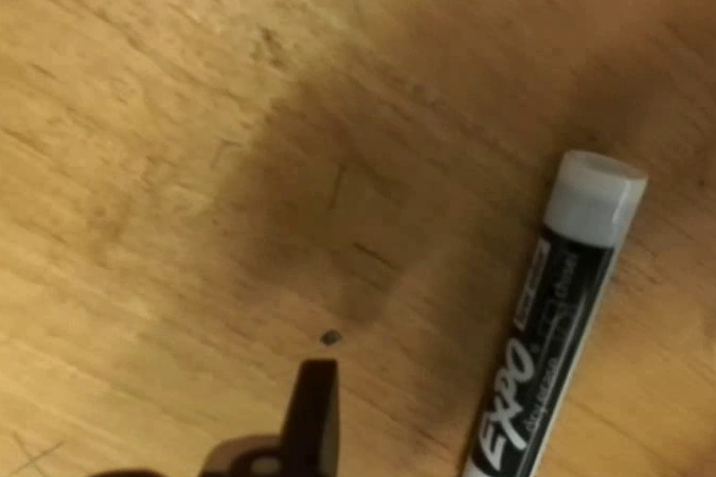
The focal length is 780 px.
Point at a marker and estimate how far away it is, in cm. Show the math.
Pixel: (598, 184)
Edge pixels: (504, 344), (573, 370)
Size in pixels = √((573 - 504)² + (370 - 344)²) = 74 px
Real size ≈ 1.6 cm
Distance from the camera = focal length × real size / size in pixels = 780 × 1.6 / 74 = 16.9 cm
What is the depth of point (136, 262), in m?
0.177
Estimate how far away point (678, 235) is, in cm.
17.9
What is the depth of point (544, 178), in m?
0.171
